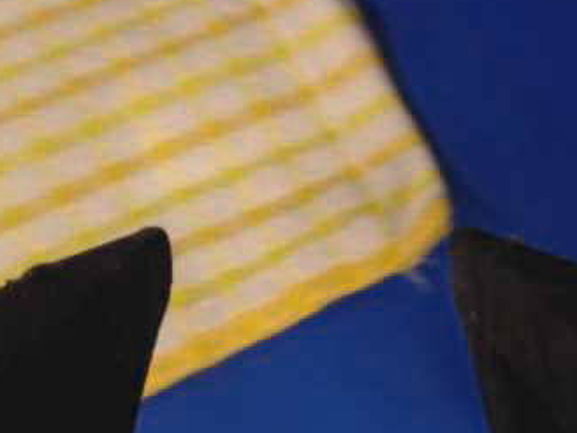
From the viewpoint of this shot, is the surface at column 314, row 379 under 15 centimeters away? True or false?
Answer: false
How far into the scene is the surface at column 553, row 157, counting from the camera, in cm? Just the number.
Answer: 29.0
Let me know the depth of the surface at column 560, row 139. [cm] Just the number.
Answer: 29.2
How much distance separates the camera from the surface at column 224, row 127, in cm? Just the number.
Answer: 29.0
How far does the surface at column 314, row 379 sit from the surface at column 224, row 127, in cm? Just the number.
Answer: 6.8
